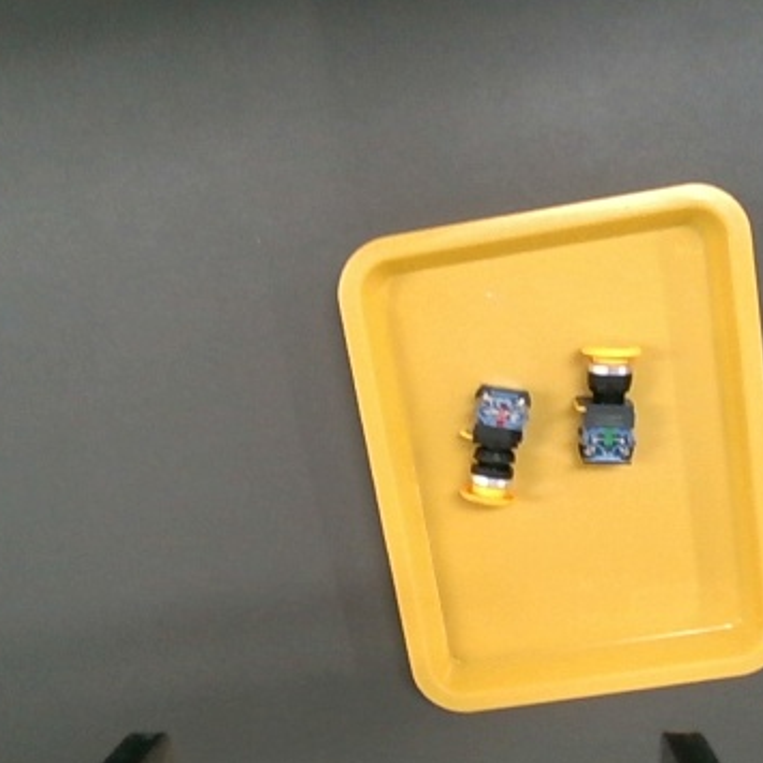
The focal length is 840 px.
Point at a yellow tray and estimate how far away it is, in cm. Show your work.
Position in the image: (624, 579)
Opposite edges: (535, 210), (617, 691)
Apparent size = sqrt((617 - 535)^2 + (691 - 210)^2) = 488 px
Real size: about 33.6 cm
Depth = focal length * real size / apparent size = 840 * 33.6 / 488 = 57.8 cm
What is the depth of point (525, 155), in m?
0.545
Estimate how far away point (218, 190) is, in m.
0.560
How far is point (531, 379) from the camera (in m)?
0.573
